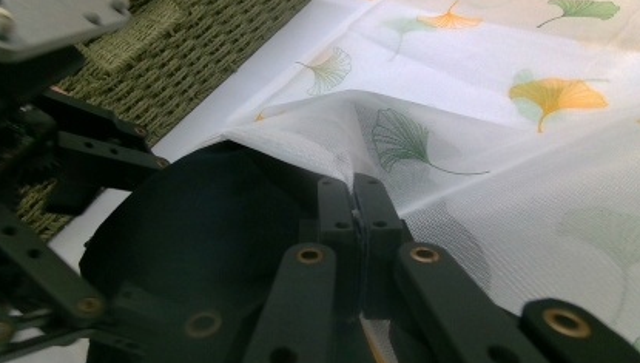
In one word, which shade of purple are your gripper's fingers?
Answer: Black
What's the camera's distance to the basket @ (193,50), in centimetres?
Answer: 30.6 cm
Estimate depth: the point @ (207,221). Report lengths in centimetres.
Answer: 13.9 cm
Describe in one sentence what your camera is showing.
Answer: My black gripper is at the edge of a thin, pale material printed with ginkgo leaves, with something black beneath it and a woven surface at the top left.
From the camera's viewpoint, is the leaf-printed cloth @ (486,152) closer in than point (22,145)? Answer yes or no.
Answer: no
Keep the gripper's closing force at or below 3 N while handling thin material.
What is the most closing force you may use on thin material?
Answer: 3 N
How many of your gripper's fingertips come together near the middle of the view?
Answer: Two fingertips come together there.
